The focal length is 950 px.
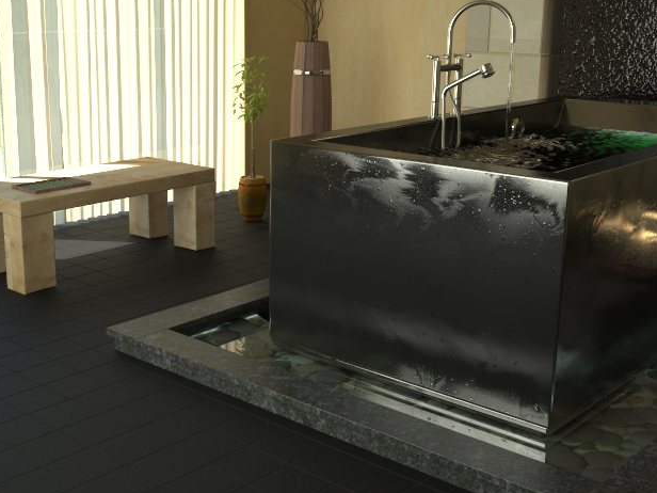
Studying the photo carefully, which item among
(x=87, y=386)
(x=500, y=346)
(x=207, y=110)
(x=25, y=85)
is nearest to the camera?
(x=500, y=346)

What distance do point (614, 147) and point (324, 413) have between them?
1.85m

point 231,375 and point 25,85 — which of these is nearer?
point 231,375

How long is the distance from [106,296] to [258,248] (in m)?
1.02

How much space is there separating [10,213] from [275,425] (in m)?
1.73

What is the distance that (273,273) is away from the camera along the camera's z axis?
328 cm

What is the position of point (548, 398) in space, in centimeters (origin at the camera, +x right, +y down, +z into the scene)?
(61, 42, 269)

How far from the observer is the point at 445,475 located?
2.49 metres

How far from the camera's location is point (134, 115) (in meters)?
5.35

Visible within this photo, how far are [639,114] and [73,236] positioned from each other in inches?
111

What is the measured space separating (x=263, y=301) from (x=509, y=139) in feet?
4.13

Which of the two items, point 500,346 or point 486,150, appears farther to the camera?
point 486,150

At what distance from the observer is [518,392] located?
2.75m

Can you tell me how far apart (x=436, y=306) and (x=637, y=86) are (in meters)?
2.49

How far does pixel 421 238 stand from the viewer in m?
2.86

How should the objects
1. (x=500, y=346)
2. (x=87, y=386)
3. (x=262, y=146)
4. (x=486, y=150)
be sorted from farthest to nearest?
(x=262, y=146), (x=486, y=150), (x=87, y=386), (x=500, y=346)

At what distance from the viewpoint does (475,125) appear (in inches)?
158

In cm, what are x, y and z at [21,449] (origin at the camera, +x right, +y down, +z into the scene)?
(-85, 56, 257)

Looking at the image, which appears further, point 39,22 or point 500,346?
point 39,22

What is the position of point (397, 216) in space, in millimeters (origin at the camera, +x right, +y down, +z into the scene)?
(207, -93, 2899)

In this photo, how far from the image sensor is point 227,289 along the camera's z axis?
404 cm

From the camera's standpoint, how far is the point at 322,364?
321 centimetres

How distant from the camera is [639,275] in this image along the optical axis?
9.91ft
